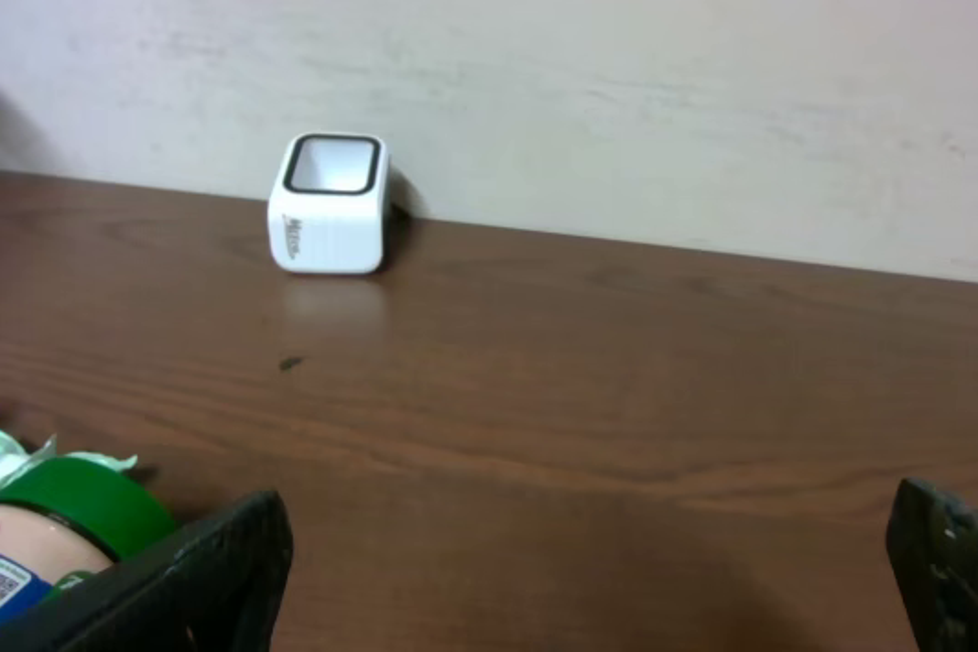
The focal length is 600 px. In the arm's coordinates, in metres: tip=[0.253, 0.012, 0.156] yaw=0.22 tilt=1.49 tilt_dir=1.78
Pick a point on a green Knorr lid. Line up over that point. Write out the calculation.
Green Knorr lid: at (68, 488)
Going straight down, the gripper lands: below the image
Gap right in the image ≈ -0.179 m
Gap up in the image ≈ 0.090 m
Image right, in the arm's axes = (cos(yaw), sin(yaw)) = (cos(0.22), sin(0.22)) = (0.976, 0.218)
Image up, in the arm's axes = (-sin(yaw), cos(yaw)) = (-0.218, 0.976)
Move = gap right × image right + gap up × image up = -0.179 × (0.976, 0.218) + 0.090 × (-0.218, 0.976) = (-0.194, 0.049) m
New position = tip + move = (0.253, 0.012) + (-0.194, 0.049) = (0.059, 0.061) m
Distance to move = √((-0.194)² + 0.049²) = 0.200 m
Lined up before moving (within 0.02 m)? 0.200 ≥ 0.02, so no
